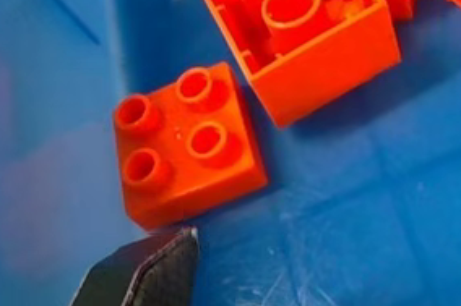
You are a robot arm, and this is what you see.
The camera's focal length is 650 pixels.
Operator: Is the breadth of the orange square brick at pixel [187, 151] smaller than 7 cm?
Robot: Yes
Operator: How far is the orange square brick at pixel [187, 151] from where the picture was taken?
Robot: Around 13.9 cm
